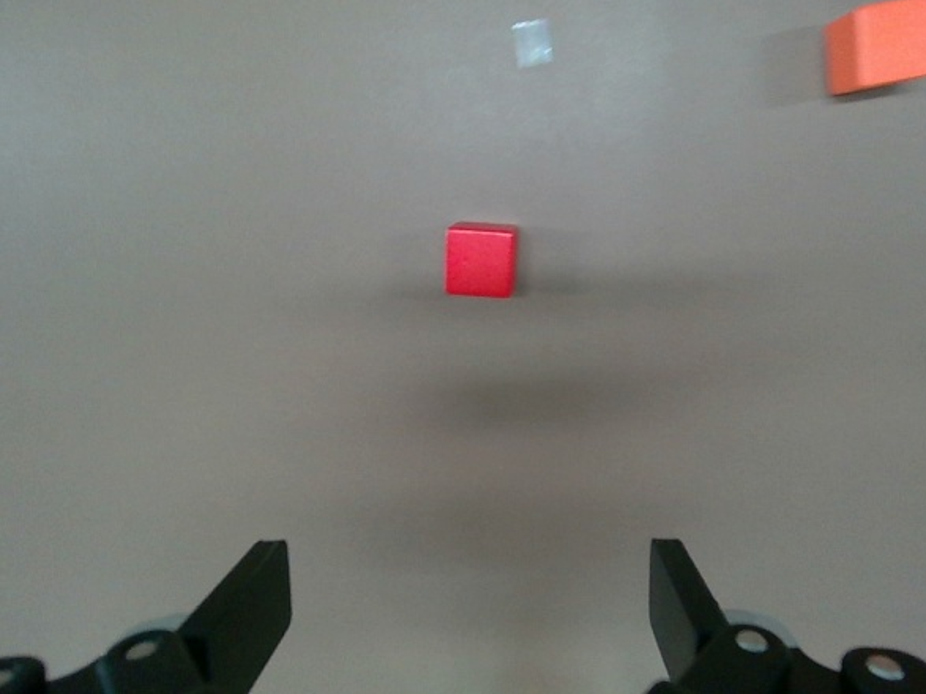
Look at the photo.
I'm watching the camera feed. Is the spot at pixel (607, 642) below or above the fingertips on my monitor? Below
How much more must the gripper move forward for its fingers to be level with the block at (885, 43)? Approx. 25 centimetres
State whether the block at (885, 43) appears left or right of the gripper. Right
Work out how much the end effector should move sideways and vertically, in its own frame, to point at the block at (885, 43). 25 centimetres right and 22 centimetres up
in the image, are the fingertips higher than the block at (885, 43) No
